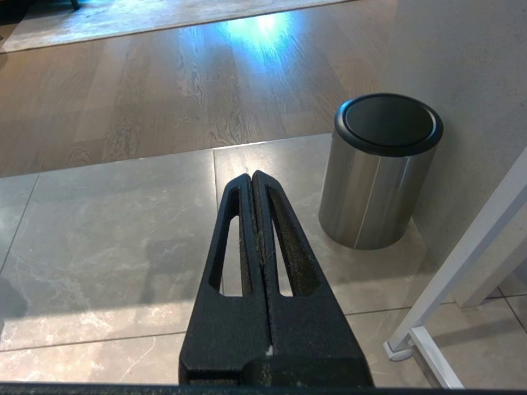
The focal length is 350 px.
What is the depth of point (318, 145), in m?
1.098
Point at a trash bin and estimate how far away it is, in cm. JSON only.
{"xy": [387, 135], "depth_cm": 66.5}
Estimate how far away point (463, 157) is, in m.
0.653
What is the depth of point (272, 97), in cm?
129.8
